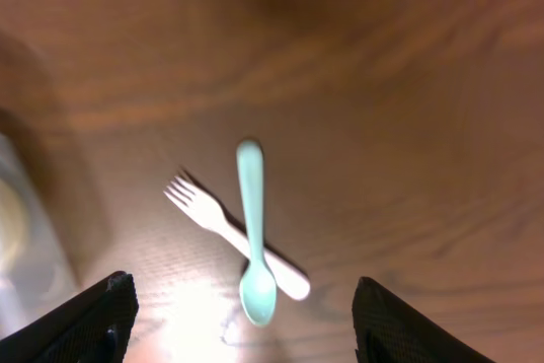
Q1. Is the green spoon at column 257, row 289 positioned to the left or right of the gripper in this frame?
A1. right

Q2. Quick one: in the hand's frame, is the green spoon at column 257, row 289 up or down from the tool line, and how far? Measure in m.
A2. down 0.148m

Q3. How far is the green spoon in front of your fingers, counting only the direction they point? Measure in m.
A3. 0.166m

